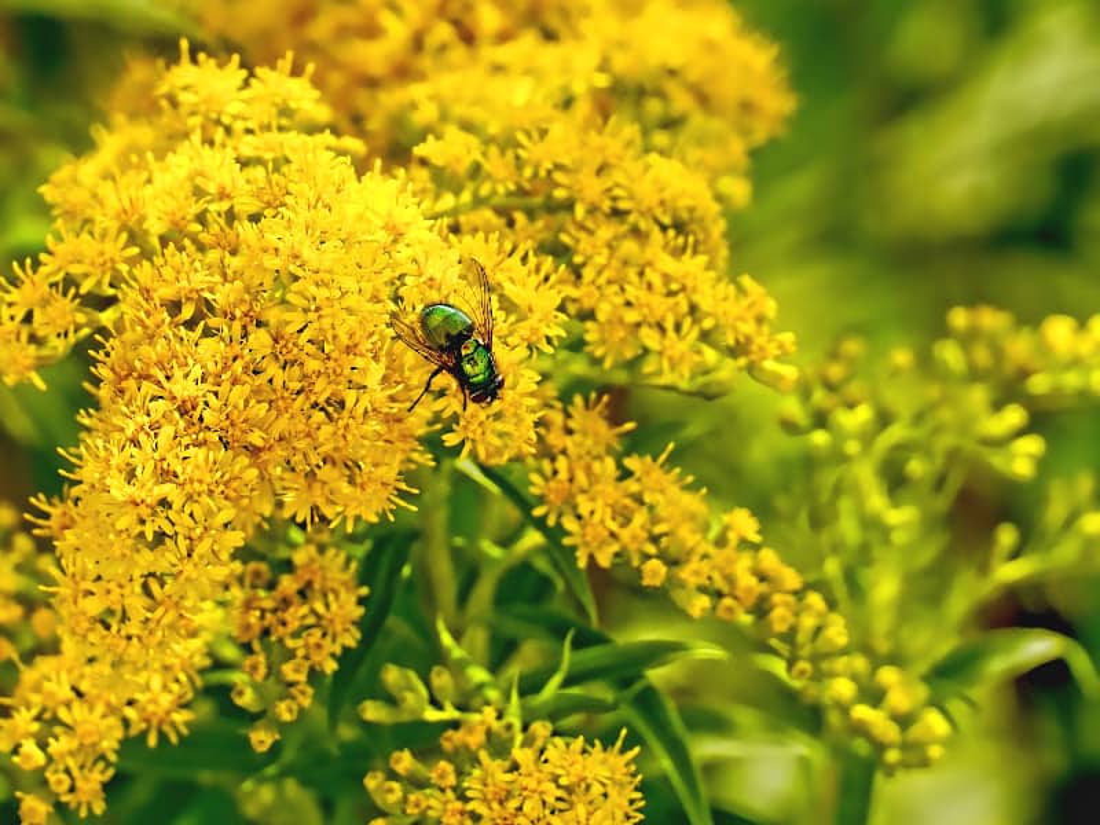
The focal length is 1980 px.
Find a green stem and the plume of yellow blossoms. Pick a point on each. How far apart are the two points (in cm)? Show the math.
Green stem: pixel (439, 545), depth ~ 18.6 cm
Plume of yellow blossoms: pixel (721, 575), depth ~ 18.4 cm
Difference across the image ~ 2.7 cm
Depth difference = 18.6 - 18.4 = 0.2 cm
Distance = sqrt(difference across the image**2 + depth difference**2) = sqrt(2.7**2 + 0.2**2) = 2.7 cm
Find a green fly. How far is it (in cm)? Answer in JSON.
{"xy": [457, 343], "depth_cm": 16.9}
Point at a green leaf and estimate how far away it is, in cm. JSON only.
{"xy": [616, 662], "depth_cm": 17.8}
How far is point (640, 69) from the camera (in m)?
0.204
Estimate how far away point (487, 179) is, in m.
0.187
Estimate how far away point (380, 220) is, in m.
0.169
